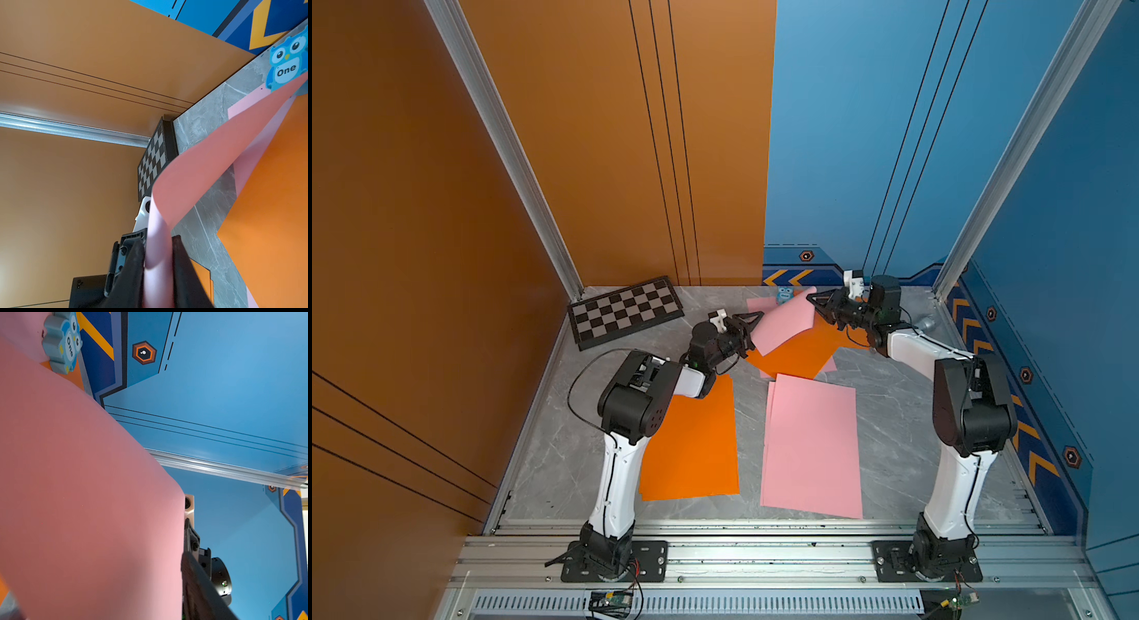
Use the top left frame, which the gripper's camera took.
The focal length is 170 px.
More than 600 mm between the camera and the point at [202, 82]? nope
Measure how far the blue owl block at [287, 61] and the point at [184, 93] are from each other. My estimate is 25.1 cm.
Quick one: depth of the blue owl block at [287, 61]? Approximately 20.8 cm.
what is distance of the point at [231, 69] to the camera Estimated at 34.2 cm.
